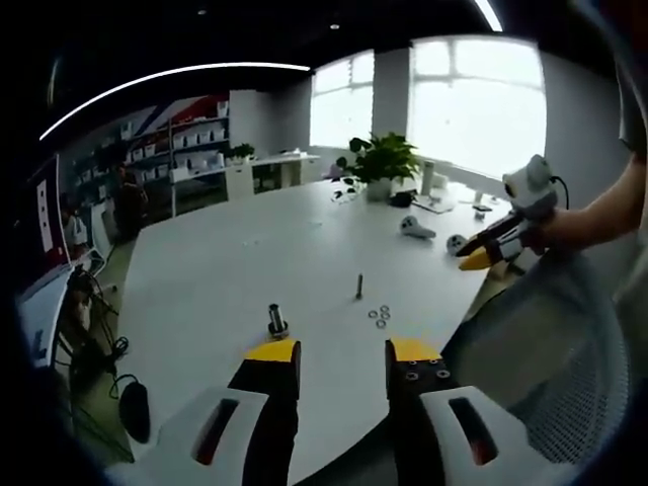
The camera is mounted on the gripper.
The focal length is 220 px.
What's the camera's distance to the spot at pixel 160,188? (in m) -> 3.50
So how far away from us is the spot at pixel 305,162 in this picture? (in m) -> 3.36
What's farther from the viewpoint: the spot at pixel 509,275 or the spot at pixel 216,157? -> spot at pixel 216,157
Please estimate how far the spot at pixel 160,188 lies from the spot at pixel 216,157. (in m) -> 2.36
